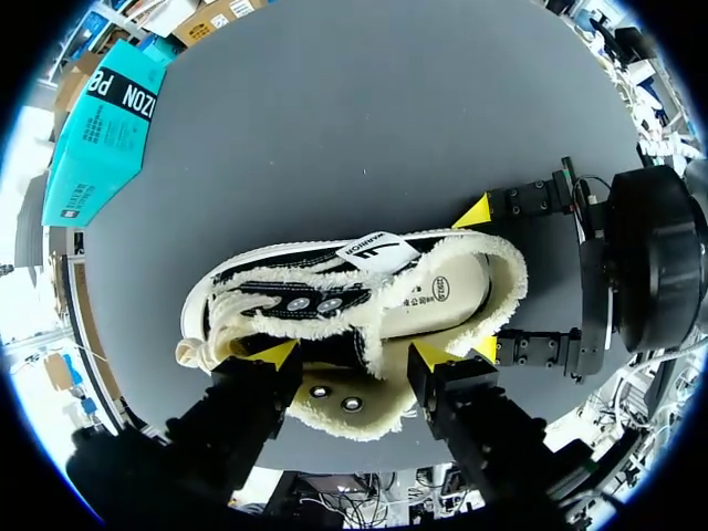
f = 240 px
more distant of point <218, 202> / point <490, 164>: point <218, 202>
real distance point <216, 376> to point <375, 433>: 6 cm
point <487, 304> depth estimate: 14 cm
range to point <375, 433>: 8 cm
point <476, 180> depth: 16 cm
